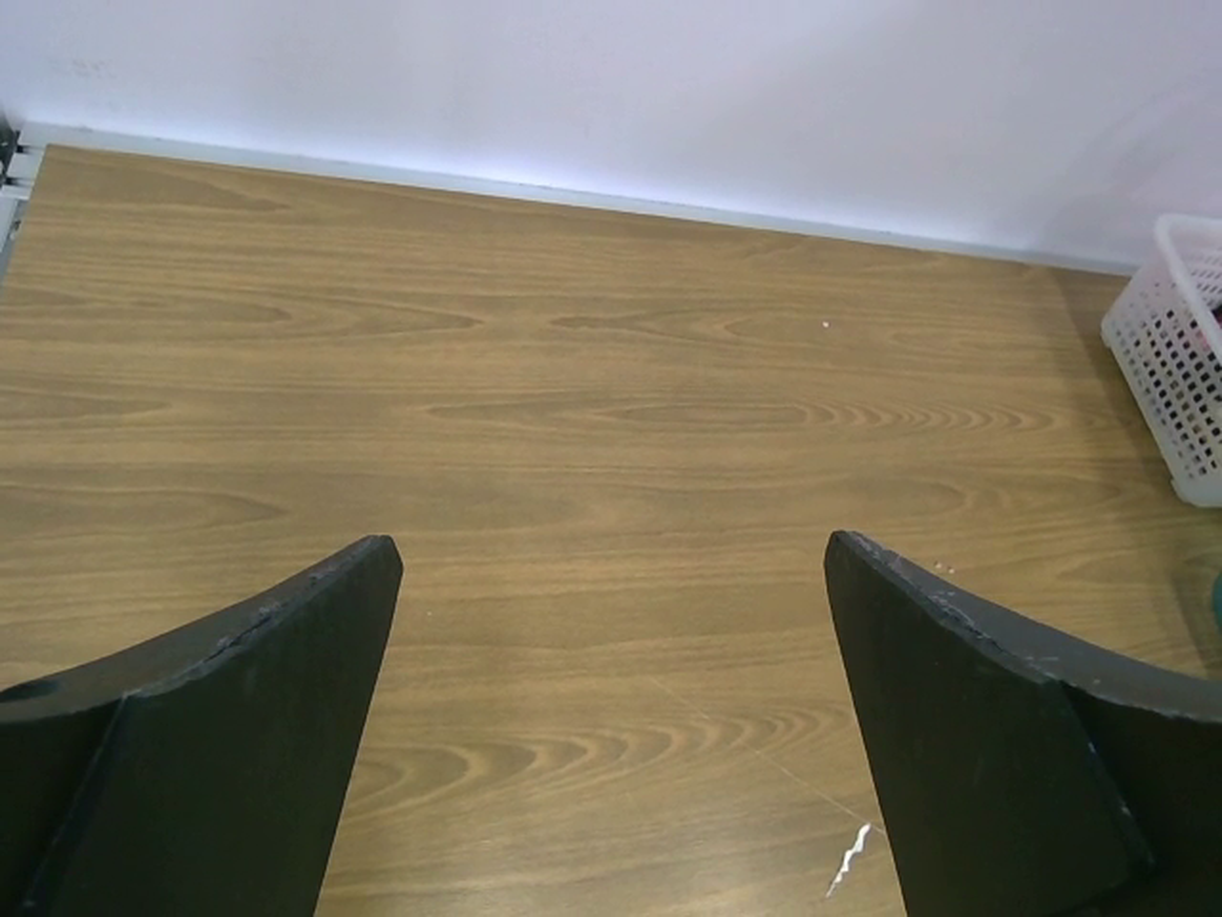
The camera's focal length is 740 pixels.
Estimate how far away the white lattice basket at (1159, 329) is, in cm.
61.9
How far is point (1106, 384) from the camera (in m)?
0.663
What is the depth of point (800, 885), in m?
0.398
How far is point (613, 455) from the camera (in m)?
0.493
